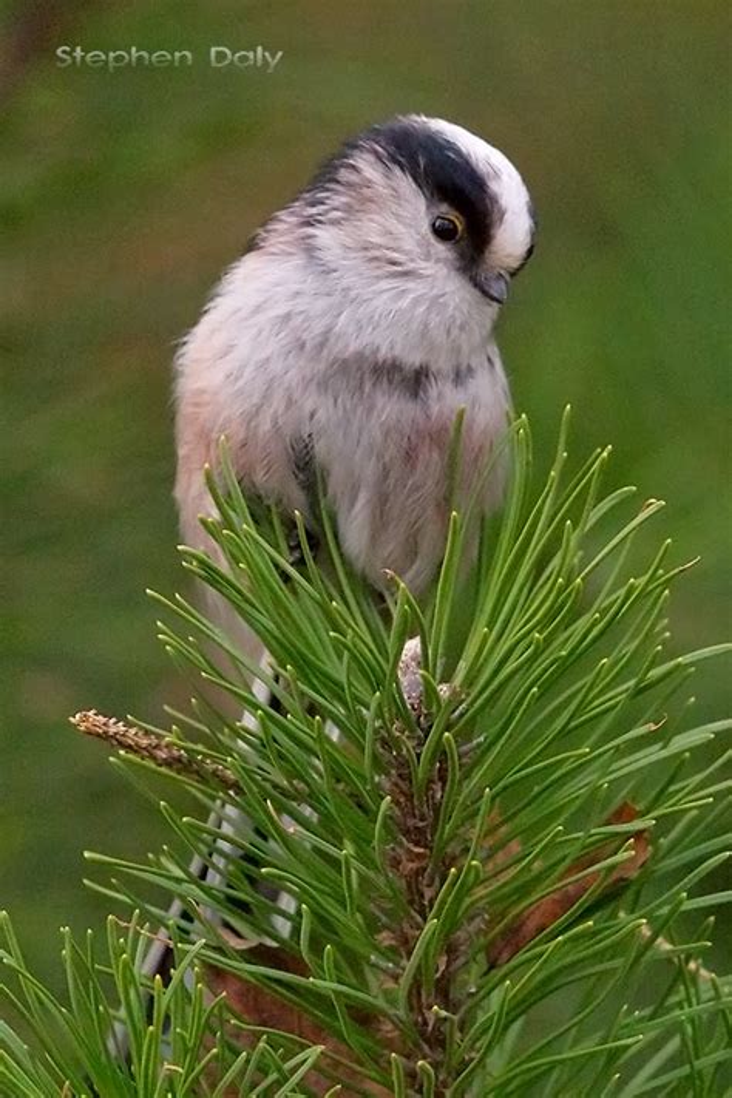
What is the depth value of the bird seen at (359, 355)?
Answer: about 0.404 m
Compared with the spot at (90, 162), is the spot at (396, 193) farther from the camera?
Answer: yes
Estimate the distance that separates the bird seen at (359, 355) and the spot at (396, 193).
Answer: about 0.034 m
